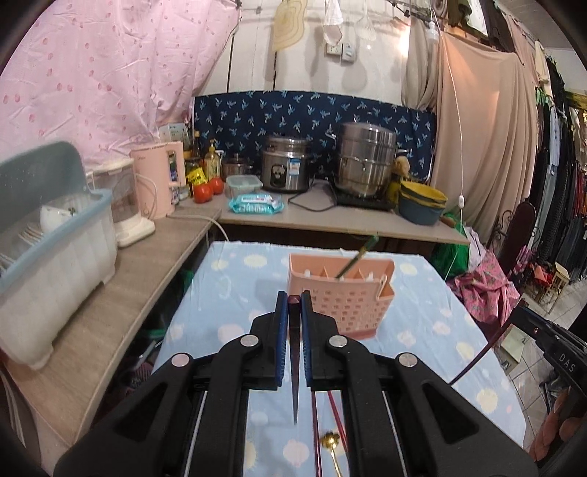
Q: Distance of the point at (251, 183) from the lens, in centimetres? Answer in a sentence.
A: The point at (251, 183) appears at a camera distance of 93.0 centimetres.
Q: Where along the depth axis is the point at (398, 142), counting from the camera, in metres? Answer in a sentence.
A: The point at (398, 142) appears at a camera distance of 1.146 metres.
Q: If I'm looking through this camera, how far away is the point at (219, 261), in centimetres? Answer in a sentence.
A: Seen from the camera, the point at (219, 261) lies at a depth of 55.5 centimetres.
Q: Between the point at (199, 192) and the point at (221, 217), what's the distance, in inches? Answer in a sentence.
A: The 3D distance between the point at (199, 192) and the point at (221, 217) comes to 7.9 inches.
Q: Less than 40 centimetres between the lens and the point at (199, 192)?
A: no
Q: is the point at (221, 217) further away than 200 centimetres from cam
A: no
